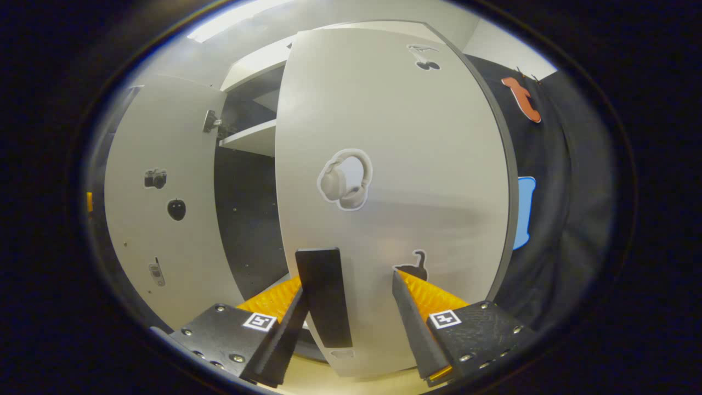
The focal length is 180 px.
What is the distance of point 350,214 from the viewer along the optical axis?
0.140 meters

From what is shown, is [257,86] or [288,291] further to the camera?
[257,86]

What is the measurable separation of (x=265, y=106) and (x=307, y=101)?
15.98 inches

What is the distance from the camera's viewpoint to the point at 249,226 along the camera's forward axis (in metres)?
0.387

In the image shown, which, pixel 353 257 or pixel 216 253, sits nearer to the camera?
pixel 353 257

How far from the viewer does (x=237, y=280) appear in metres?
0.308

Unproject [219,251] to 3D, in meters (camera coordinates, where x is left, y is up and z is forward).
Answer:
(0.273, -0.117, 0.273)

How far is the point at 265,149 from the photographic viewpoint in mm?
387

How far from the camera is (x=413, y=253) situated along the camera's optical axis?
0.135 metres

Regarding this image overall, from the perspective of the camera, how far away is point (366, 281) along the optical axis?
14.2 centimetres

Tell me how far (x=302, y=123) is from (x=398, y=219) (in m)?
0.126

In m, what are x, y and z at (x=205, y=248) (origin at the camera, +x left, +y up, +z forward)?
(0.279, -0.102, 0.240)

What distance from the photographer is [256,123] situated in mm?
390

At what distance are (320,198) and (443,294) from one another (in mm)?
126

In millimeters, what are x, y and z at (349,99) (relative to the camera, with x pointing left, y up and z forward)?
(3, 103, 132)

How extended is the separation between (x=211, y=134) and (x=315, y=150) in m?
0.303

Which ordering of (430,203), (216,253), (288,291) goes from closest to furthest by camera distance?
(288,291)
(430,203)
(216,253)

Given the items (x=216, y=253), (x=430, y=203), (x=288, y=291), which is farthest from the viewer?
(x=216, y=253)

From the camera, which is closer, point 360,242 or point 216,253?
point 360,242

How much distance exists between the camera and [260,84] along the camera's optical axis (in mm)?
277

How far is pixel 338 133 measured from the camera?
136mm

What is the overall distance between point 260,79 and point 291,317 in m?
0.450

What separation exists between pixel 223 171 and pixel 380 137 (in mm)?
349
